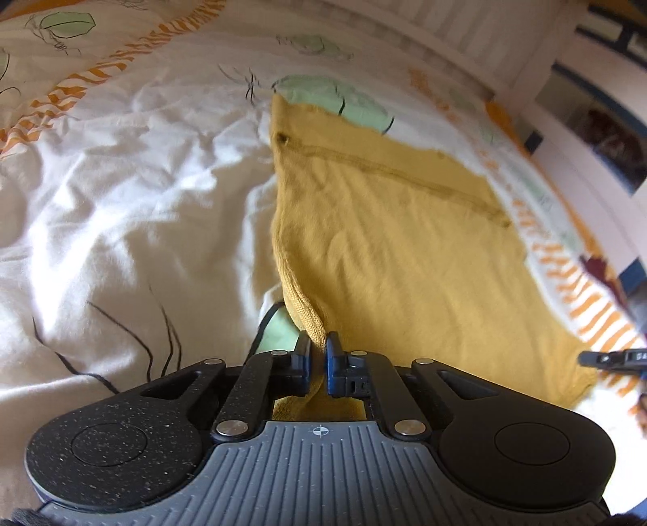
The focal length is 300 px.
Does the spot at pixel (275, 361) appear closer to the camera than the bedsheet at pixel (134, 194) in this picture? Format: JSON
=> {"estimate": true}
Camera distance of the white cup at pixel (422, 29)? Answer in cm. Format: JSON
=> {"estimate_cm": null}
Does this frame include the mustard-yellow garment? Format: JSON
=> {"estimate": true}
Which is farther out, the spot at pixel (329, 312) or the spot at pixel (246, 416)? Format: JSON
=> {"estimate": "spot at pixel (329, 312)"}
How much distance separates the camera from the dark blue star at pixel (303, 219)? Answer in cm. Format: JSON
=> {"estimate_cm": null}
